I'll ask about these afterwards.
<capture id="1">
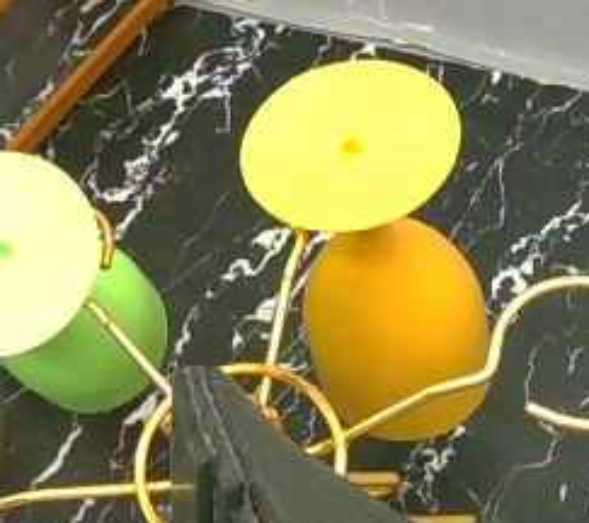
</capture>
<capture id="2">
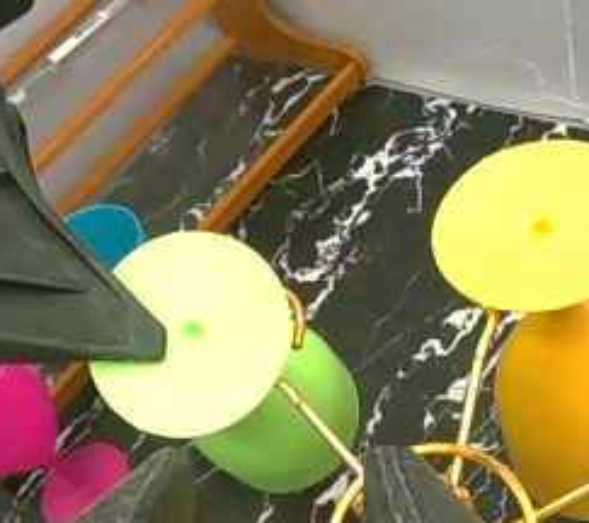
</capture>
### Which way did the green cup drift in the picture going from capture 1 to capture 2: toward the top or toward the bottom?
toward the bottom

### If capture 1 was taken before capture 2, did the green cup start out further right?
no

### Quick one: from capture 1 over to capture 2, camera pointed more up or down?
up

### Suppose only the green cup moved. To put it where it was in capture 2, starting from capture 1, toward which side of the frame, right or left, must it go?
right

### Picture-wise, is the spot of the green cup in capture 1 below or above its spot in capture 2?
above

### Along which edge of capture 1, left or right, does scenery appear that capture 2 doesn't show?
right

